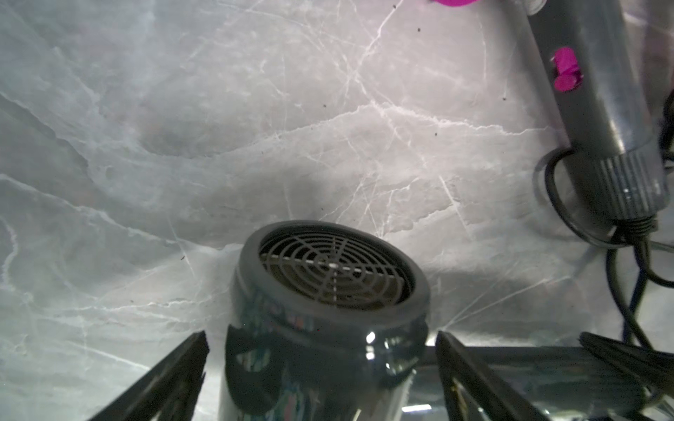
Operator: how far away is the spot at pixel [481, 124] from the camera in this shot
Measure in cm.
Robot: 16.3 centimeters
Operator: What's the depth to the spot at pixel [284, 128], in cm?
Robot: 14.5 centimeters
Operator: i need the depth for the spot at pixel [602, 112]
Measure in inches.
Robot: 5.5 inches
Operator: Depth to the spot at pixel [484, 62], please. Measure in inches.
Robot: 6.4 inches
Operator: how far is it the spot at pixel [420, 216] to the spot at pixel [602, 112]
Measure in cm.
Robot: 11.7 centimeters
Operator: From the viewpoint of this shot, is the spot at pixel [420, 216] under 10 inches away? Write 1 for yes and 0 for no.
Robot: 1
